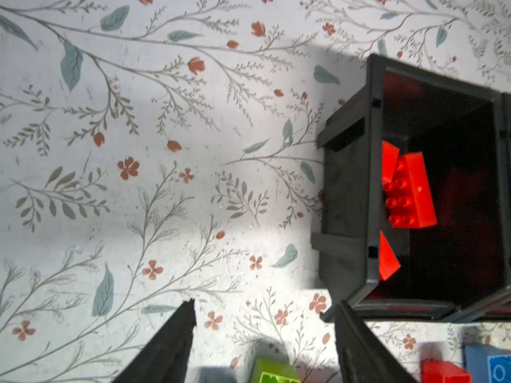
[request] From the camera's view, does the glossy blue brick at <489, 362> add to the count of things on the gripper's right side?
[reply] Yes.
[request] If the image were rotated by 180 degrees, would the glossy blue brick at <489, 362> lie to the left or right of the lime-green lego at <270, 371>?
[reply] Left.
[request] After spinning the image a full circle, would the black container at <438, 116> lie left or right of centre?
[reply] Right.
